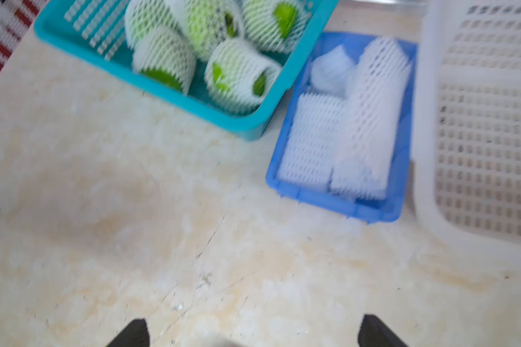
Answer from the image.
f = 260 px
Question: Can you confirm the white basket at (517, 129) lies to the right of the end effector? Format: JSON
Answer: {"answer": true}

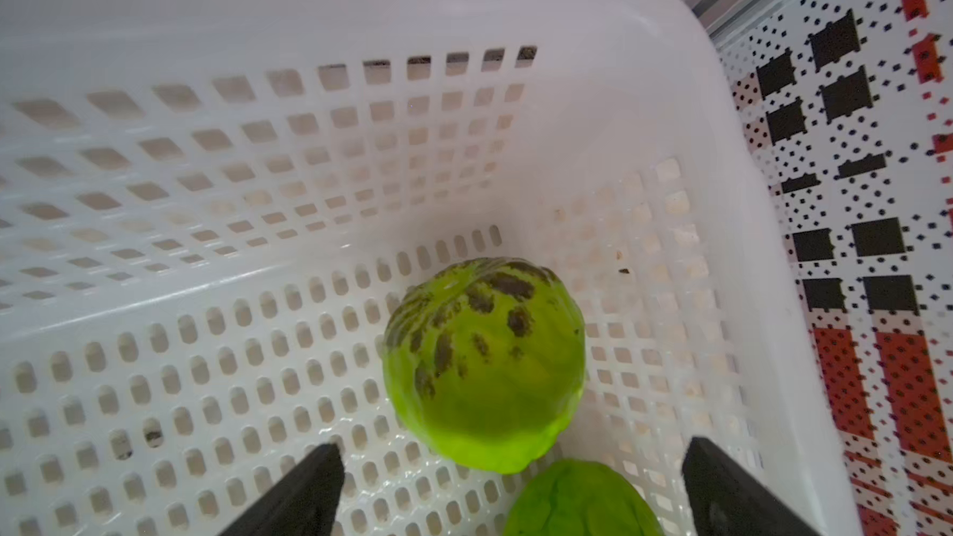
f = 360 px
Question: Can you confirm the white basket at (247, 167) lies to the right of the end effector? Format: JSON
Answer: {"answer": false}

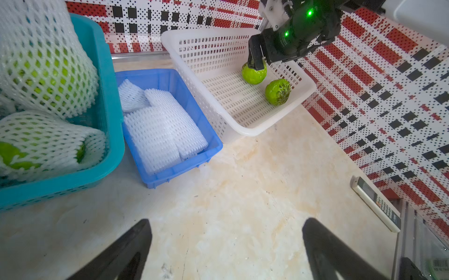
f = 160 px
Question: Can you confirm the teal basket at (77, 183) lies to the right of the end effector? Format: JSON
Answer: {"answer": false}

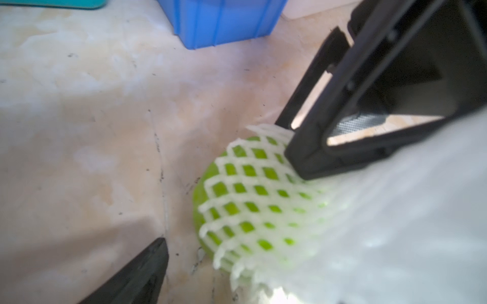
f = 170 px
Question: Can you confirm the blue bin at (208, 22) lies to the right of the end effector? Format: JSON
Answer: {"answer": false}

